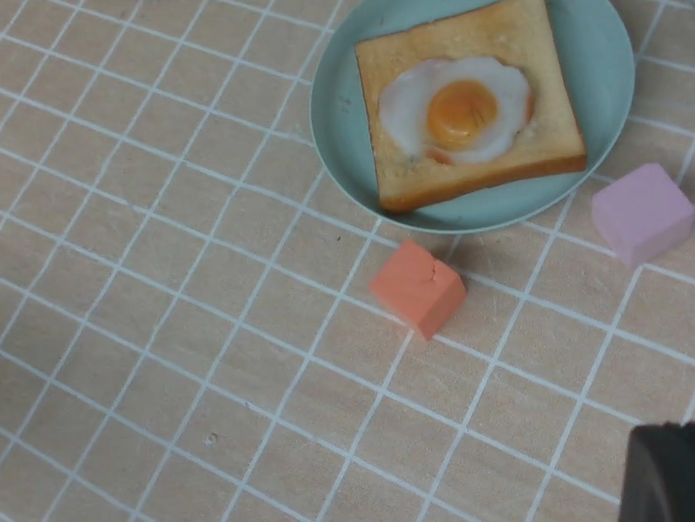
> At which pixel can you see the toast, and how far away, in cm? (Use "NOT_FOUND" if it's out of view.)
(550, 141), 43.0 cm
> From the camera, how far is point (499, 51)? [cm] Just the number.
45.9
> Is the egg out past 30 cm from the camera? (Use "NOT_FOUND" if it's out of view.)
yes
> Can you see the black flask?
no
> Depth to point (541, 65), please. [cm] Just the number.
44.8
